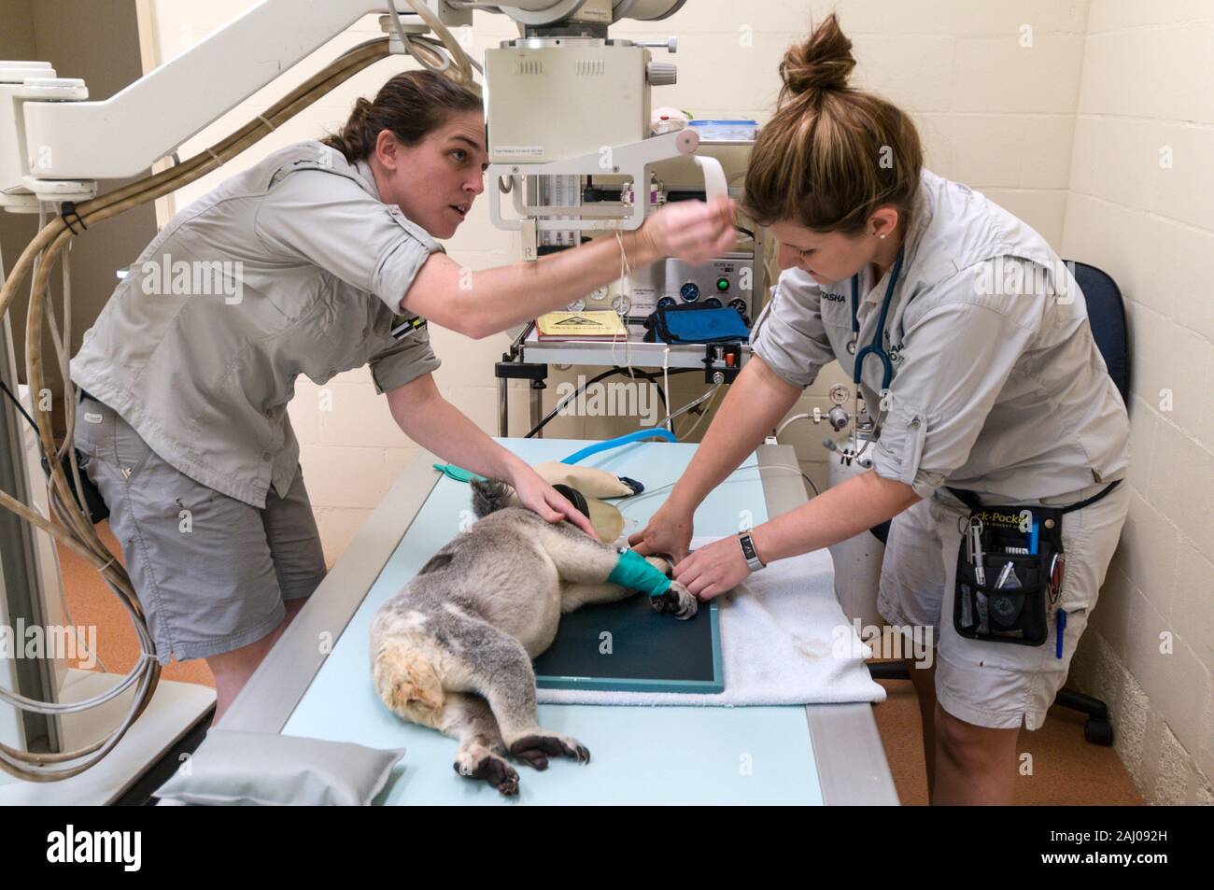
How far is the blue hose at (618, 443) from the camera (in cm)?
237.5
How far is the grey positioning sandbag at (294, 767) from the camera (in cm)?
115.5
